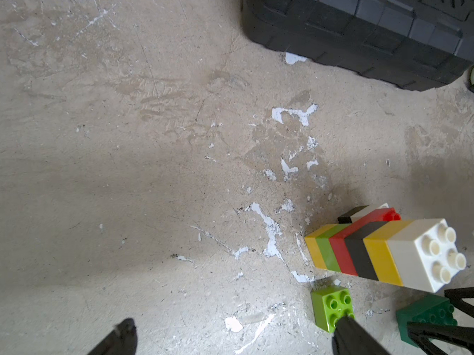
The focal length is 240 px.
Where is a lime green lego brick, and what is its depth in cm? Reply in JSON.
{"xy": [331, 299], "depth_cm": 22.0}
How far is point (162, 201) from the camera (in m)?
0.207
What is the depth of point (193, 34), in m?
0.236
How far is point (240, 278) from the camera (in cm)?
22.0
